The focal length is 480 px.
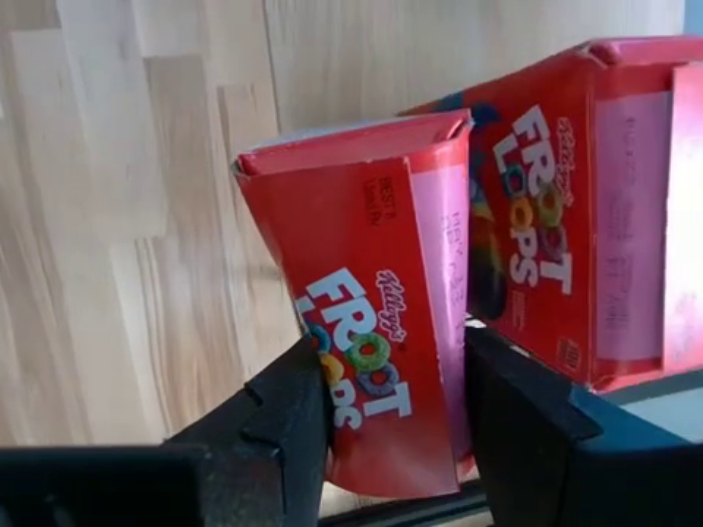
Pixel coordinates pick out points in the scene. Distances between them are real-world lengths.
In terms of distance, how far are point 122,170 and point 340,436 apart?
0.964ft

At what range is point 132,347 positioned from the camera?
346mm

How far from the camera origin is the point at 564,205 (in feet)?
0.34

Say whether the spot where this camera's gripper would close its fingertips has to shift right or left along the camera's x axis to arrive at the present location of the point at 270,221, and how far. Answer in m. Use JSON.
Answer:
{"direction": "left", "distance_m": 0.025}

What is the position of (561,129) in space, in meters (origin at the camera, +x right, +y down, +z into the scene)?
(0.045, -0.029, 0.102)

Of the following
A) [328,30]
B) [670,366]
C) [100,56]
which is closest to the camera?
[670,366]

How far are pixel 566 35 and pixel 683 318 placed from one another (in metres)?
0.16

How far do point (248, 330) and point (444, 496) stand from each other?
237 mm

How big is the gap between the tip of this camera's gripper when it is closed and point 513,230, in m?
0.05

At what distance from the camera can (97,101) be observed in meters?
0.31

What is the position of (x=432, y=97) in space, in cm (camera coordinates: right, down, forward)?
(3.5, -7.2, 20.7)

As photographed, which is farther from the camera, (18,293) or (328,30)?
(18,293)

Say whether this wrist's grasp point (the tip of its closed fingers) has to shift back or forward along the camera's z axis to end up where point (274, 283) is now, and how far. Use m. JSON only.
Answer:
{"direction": "forward", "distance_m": 0.250}

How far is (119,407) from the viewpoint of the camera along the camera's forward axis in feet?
1.16

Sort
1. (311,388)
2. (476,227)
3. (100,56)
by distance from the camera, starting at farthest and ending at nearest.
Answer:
1. (100,56)
2. (476,227)
3. (311,388)

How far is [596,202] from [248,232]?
0.28m

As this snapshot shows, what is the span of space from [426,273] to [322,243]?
18mm

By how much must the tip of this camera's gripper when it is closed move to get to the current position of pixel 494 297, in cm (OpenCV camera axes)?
(3.1, -0.9, 3.2)

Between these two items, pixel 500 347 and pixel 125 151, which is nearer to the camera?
pixel 500 347

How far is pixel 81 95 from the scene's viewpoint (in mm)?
307

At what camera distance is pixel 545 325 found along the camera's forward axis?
119mm

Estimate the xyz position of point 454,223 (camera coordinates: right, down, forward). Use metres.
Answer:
(0.017, -0.007, 0.080)

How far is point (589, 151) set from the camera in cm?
9.5

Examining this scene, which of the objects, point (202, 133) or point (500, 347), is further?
point (202, 133)

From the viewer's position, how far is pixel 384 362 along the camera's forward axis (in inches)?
3.31

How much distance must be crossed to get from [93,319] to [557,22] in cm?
33.7

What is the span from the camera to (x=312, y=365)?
8.4 cm
